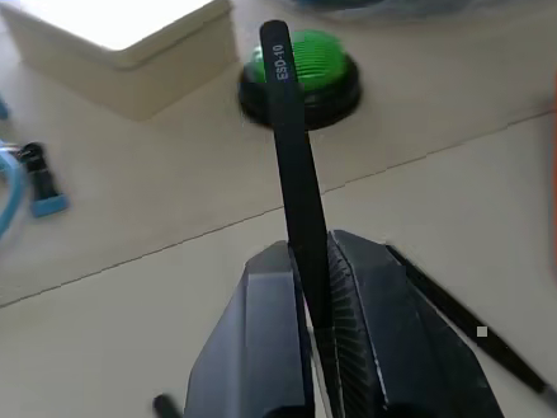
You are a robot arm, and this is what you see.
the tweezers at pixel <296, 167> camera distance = 10.3 cm
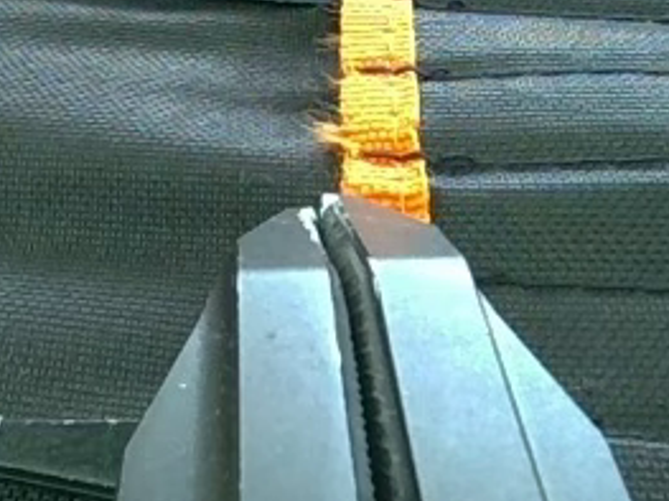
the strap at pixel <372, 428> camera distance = 6.7 cm
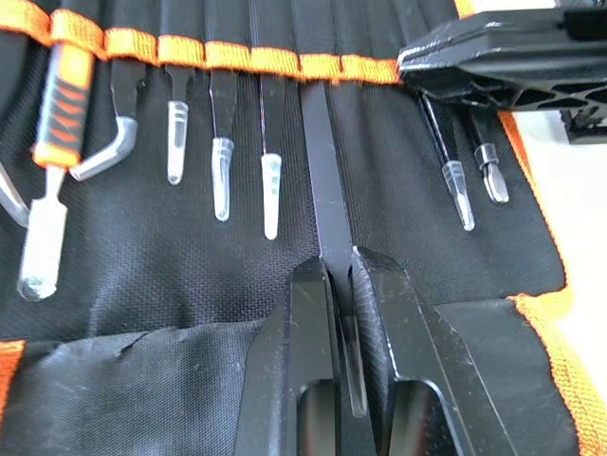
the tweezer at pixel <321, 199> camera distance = 11.0 cm
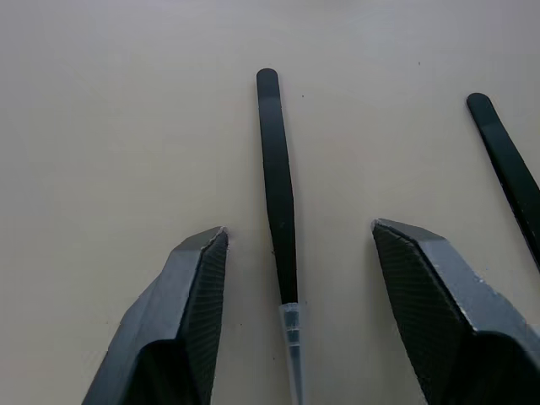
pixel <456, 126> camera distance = 12.3 cm
